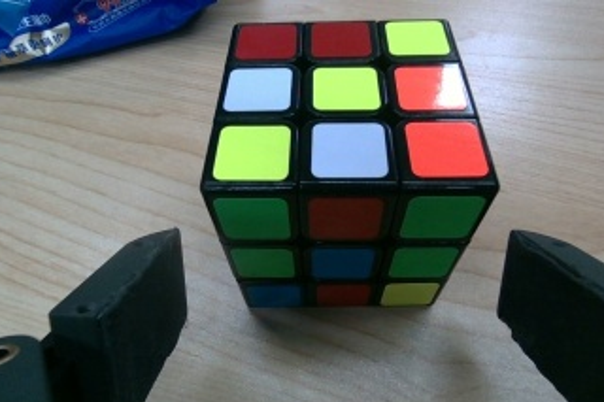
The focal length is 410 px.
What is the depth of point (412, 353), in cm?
11.4
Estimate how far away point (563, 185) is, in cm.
14.6
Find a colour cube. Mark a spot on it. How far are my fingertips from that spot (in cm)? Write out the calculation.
Where the fingertips would meet: at (341, 250), depth ≈ 11.2 cm
Colour cube: at (350, 182), depth ≈ 7.6 cm
Forward = object depth − fingertip depth = 7.6 − 11.2 = -3.6 cm
Right of the fingertips ≈ -0.1 cm
Down from the fingertips ≈ -1.5 cm
Straight-line distance = √(forward² + right² + down²) = √((-3.6)² + (-0.1)² + (-1.5)²) = 3.9 cm
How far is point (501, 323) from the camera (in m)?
0.118
